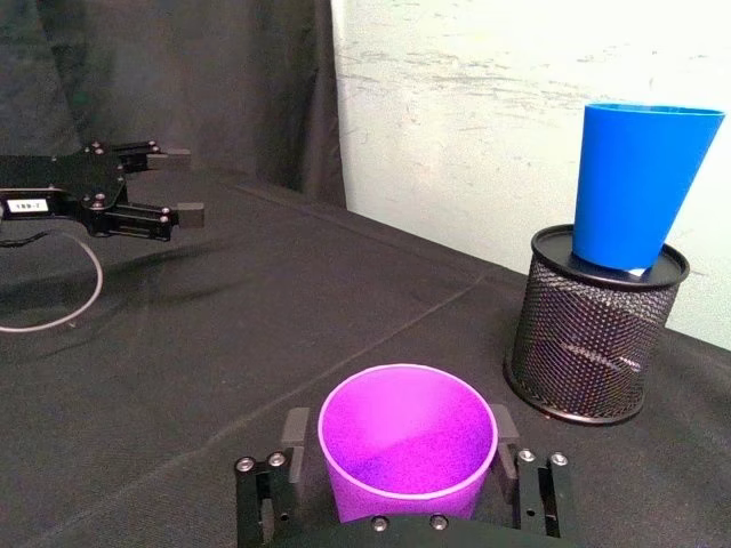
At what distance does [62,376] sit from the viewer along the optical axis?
30.1 cm

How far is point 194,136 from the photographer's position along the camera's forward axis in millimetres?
795

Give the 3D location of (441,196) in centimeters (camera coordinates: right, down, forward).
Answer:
(14.5, -14.7, 85.0)

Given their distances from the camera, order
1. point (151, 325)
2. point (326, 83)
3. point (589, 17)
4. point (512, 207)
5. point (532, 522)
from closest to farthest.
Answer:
point (532, 522) < point (151, 325) < point (589, 17) < point (512, 207) < point (326, 83)

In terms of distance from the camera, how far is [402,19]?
0.797 m

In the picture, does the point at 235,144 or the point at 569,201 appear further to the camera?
the point at 235,144

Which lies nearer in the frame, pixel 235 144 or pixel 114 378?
pixel 114 378

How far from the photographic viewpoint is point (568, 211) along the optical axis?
67.3 centimetres

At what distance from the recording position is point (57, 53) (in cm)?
63.1

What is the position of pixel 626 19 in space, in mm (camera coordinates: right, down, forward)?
(321, -313, 546)

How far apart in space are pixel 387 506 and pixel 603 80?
0.638m

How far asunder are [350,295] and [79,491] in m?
0.245

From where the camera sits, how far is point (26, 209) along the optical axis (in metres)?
0.303

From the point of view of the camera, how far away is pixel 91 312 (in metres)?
0.374

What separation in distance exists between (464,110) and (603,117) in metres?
0.575

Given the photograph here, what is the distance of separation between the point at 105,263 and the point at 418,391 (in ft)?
1.354

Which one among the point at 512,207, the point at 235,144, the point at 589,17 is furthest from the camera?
the point at 235,144

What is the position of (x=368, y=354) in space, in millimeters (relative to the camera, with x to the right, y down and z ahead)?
(3, 59, 330)

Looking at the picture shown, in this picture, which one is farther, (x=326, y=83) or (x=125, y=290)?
(x=326, y=83)

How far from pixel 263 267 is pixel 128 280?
0.127 meters

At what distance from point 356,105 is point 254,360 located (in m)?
0.752

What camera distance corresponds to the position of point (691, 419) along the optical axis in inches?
10.75

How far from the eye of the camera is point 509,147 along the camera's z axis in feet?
2.338
